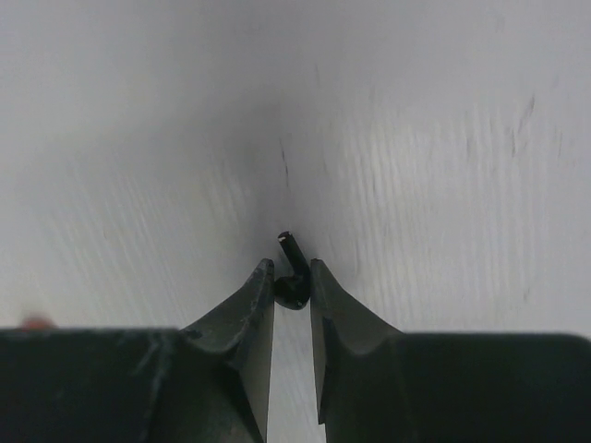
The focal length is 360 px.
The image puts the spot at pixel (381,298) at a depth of 156 millimeters.
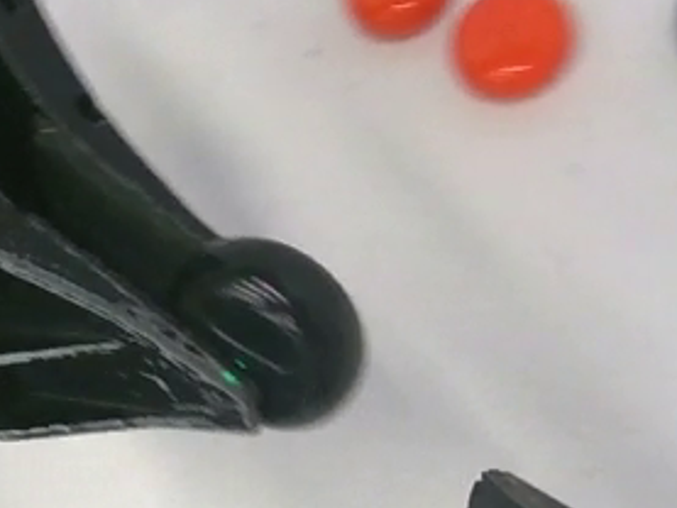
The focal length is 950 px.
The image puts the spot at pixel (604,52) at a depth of 408 millimeters.
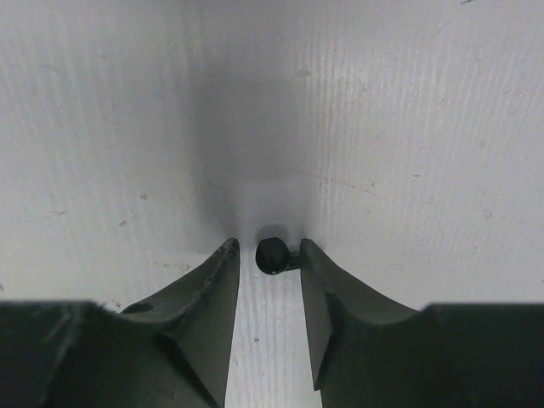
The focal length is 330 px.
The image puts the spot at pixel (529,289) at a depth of 177 millimeters.
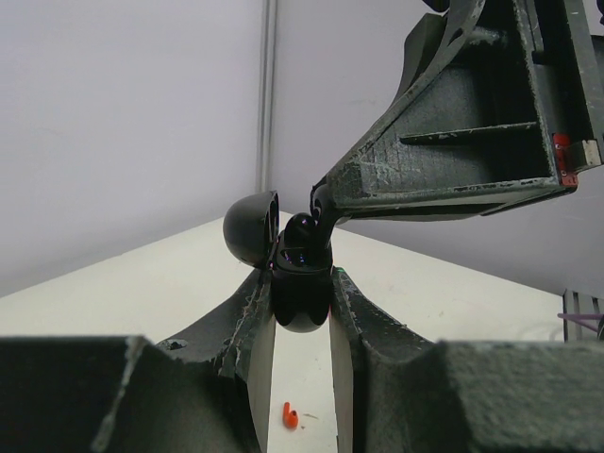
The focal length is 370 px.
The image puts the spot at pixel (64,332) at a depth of 470 millimeters.
